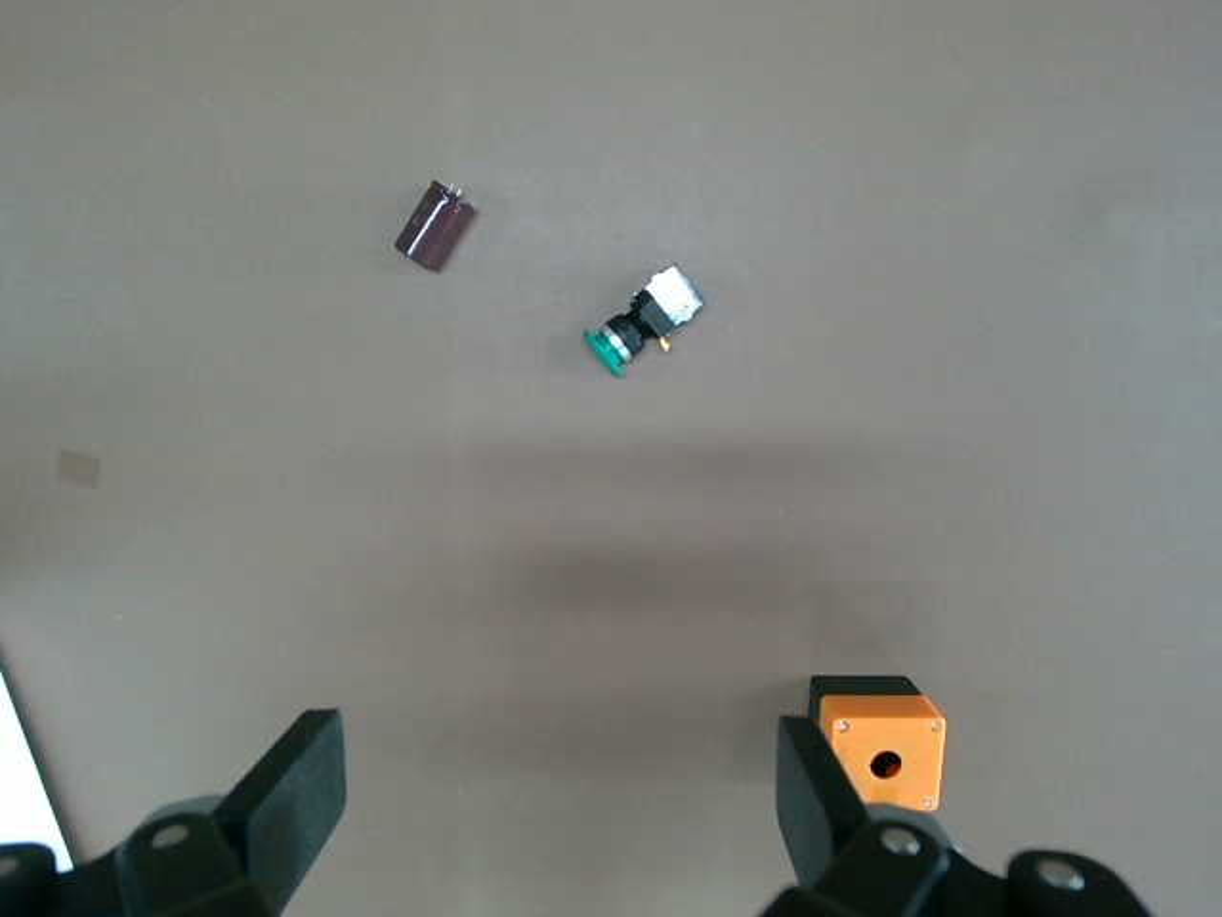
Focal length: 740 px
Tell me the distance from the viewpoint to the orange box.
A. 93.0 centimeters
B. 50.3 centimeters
B
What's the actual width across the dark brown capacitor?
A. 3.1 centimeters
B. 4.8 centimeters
A
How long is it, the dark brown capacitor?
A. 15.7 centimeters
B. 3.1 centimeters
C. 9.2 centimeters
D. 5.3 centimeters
D
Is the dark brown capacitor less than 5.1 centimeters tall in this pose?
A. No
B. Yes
B
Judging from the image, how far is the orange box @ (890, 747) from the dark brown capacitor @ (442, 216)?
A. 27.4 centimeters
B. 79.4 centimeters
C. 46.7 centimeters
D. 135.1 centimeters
C
